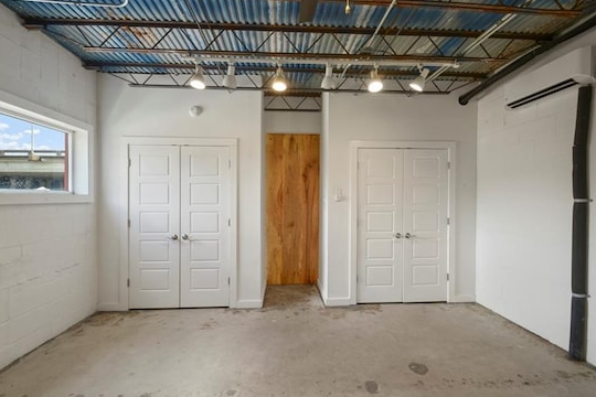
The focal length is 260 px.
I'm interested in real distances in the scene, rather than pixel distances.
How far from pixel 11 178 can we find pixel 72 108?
111cm

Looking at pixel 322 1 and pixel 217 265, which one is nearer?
pixel 322 1

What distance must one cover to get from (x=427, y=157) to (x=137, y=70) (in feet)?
14.1

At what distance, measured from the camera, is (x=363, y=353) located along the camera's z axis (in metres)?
2.62

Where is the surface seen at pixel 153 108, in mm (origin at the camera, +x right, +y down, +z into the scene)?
(-2018, -1246, 3561)

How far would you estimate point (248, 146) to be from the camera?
3686 mm

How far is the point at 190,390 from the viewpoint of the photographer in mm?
2022

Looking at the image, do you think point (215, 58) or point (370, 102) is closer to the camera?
point (215, 58)

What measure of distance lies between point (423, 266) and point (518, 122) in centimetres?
220

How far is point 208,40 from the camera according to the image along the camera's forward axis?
2940 mm

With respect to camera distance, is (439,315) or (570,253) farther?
(439,315)

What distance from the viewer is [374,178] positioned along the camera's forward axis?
3889 mm

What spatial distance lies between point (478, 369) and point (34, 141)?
4.99 meters

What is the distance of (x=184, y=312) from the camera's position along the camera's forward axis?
344cm

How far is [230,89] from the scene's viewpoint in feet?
11.4

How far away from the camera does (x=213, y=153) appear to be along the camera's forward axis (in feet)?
11.9

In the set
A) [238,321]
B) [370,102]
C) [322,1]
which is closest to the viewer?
[322,1]

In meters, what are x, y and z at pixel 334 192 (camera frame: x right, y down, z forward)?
(0.52, -0.08, 3.86)

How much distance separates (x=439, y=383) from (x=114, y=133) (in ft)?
15.2

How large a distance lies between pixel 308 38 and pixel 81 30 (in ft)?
8.02

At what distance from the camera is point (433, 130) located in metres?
3.99

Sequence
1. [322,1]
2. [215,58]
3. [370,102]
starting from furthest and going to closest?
1. [370,102]
2. [215,58]
3. [322,1]

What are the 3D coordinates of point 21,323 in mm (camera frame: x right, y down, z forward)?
(-2681, 1214, 2377)
